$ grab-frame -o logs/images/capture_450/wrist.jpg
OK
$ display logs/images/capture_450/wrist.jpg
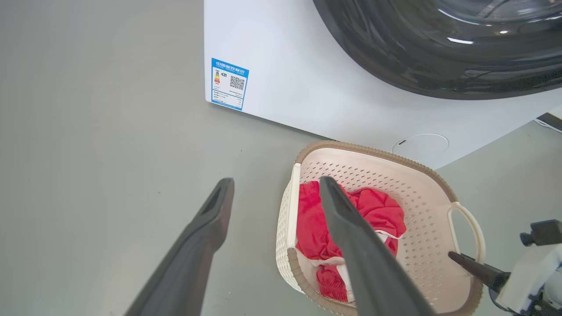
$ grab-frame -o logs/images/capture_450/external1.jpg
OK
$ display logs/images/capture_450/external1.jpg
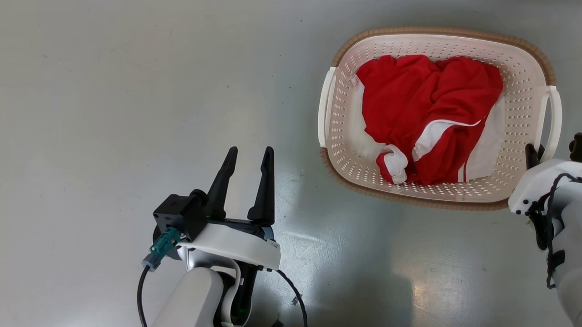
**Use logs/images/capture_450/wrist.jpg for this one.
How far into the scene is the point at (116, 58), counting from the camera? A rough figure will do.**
around 47 centimeters

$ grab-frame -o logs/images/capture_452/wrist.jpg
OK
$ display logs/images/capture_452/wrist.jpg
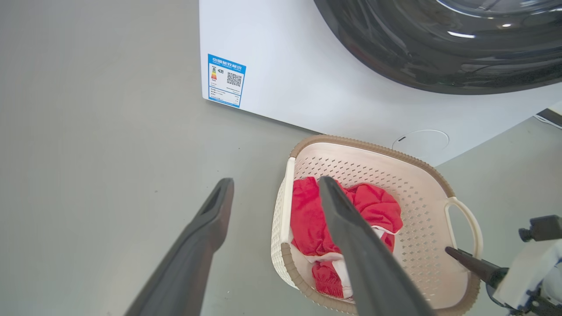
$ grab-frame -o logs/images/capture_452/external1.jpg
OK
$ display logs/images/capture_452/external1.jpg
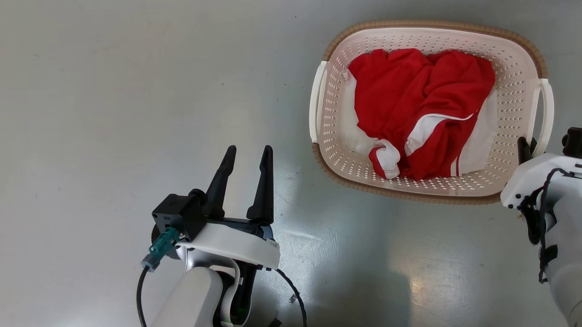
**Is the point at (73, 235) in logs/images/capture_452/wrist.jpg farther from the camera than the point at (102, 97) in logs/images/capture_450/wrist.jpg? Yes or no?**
no

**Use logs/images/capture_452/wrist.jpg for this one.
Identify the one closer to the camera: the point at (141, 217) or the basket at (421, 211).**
the point at (141, 217)

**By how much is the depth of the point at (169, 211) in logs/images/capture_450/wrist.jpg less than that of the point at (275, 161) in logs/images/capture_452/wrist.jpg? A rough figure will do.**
9 centimeters

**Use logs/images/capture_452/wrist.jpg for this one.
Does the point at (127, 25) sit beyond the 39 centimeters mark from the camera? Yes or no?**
yes

